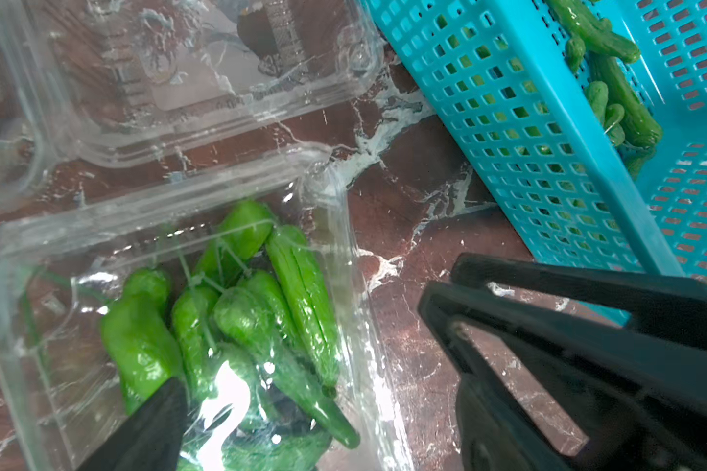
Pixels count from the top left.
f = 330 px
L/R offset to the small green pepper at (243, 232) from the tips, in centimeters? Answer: 3.6 centimeters left, more or less.
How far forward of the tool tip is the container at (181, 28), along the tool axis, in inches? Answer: Approx. 5.5 inches.
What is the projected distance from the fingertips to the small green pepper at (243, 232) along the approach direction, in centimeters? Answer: Approx. 7.3 centimeters.
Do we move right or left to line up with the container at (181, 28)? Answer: The container at (181, 28)? left.
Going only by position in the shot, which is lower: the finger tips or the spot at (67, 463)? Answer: In the shot, the spot at (67, 463) appears lower than the finger tips.
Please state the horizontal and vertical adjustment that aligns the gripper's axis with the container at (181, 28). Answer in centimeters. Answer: Shift 7.5 centimeters left and 8.7 centimeters up.
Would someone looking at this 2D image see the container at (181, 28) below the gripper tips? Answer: No.
